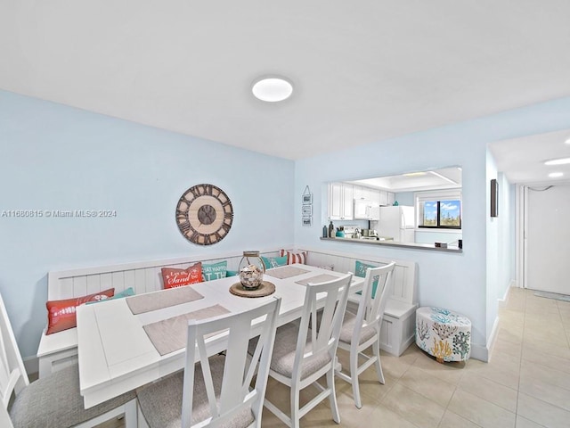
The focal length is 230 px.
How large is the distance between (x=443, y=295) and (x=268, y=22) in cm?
287

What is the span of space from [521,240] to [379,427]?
4795 millimetres

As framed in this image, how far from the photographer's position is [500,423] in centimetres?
155

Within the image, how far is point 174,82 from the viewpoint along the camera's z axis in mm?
1745

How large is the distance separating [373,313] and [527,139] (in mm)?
2108

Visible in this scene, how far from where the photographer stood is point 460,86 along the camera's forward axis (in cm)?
177

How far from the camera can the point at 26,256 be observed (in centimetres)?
195

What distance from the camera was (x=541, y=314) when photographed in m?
3.23

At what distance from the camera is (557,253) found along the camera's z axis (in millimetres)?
4004

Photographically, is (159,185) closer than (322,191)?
Yes

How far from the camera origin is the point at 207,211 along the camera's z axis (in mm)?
3025

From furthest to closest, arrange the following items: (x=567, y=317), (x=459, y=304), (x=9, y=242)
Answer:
(x=567, y=317), (x=459, y=304), (x=9, y=242)

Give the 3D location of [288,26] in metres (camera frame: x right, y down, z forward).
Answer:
(0.02, -0.99, 1.23)

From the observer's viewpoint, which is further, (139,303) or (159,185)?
(159,185)

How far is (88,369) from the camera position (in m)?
0.91

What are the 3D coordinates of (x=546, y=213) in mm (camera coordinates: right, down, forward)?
(4622, -8, 4113)

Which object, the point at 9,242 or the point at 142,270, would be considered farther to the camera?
the point at 142,270

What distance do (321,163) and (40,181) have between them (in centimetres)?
325

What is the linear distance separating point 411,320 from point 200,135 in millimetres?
3244

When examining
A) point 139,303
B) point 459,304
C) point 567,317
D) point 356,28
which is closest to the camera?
point 356,28

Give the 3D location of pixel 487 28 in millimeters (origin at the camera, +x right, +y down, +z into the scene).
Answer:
(1072, -978, 1230)

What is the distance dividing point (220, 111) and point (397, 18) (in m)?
1.57

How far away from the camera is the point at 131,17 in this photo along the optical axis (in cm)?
118
